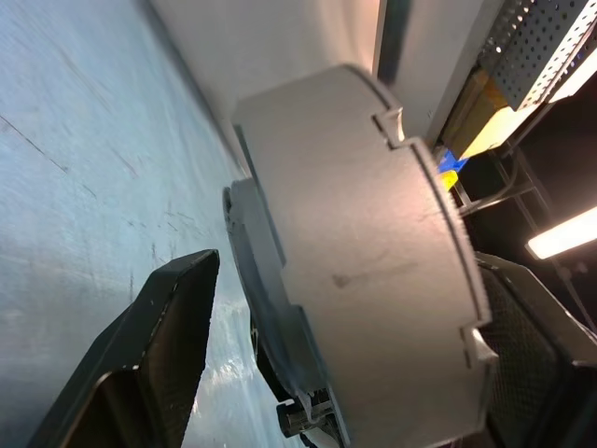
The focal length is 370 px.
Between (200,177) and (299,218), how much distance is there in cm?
39.7

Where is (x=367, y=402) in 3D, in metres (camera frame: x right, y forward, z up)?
(0.012, 0.063, -0.030)

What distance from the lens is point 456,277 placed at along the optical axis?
2.49 inches

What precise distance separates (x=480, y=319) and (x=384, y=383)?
0.79 inches

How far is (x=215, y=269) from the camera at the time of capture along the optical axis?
0.349 feet

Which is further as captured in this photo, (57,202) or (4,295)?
(57,202)

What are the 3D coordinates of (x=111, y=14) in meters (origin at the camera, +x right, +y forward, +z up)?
(-0.175, 0.338, 0.202)

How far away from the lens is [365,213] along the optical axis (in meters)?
0.06

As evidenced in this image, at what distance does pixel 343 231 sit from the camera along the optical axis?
6.4cm

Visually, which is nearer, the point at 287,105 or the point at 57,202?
the point at 287,105

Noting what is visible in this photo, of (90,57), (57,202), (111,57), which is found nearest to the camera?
(57,202)

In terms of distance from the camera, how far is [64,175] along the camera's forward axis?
17.4cm

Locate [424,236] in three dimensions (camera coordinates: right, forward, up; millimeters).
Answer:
(22, 64, -1)

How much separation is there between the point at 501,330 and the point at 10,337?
5.40 inches

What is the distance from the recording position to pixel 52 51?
0.676ft

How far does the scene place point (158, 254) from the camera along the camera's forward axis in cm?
24.3

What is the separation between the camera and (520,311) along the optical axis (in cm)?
6.8

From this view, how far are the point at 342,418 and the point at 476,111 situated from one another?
0.69m

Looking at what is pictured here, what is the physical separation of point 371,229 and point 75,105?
0.704 ft

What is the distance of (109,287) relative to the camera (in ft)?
0.57

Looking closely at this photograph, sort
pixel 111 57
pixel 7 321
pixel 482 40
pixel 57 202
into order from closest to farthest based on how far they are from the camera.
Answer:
pixel 7 321, pixel 57 202, pixel 111 57, pixel 482 40

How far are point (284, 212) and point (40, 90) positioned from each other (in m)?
0.18

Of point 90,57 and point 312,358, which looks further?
point 90,57
